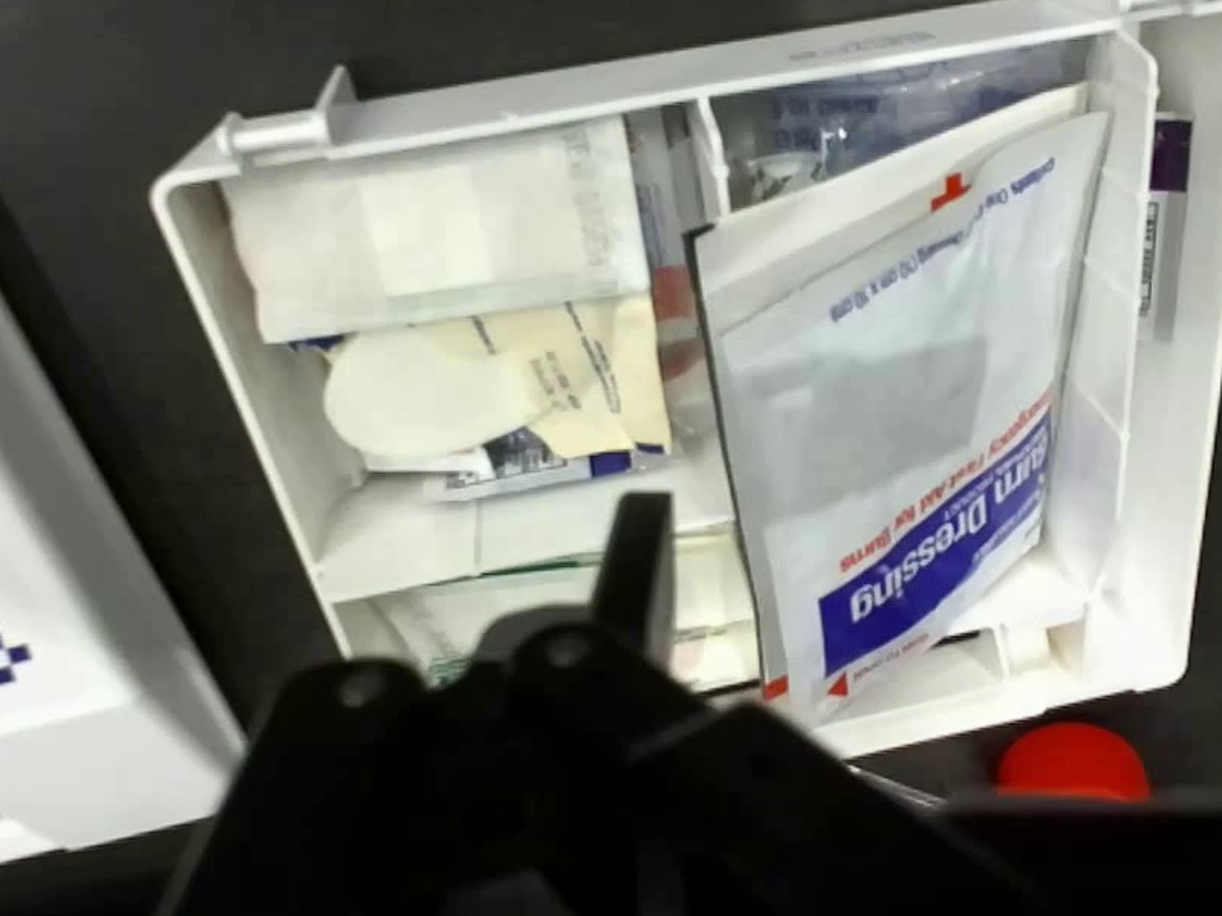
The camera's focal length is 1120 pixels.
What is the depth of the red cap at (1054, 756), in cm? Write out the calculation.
Actual size ≈ 5.6 cm
Endpoints: (985, 753), (1143, 762)
Size in pixels = √((1143 - 985)² + (762 - 753)²) = 158 px
Distance from the camera = focal length · actual size / size in pixels = 1120 · 5.6 / 158 = 39.7 cm
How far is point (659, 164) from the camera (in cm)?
23.5
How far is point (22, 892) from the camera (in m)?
0.347
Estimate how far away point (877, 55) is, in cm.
22.8
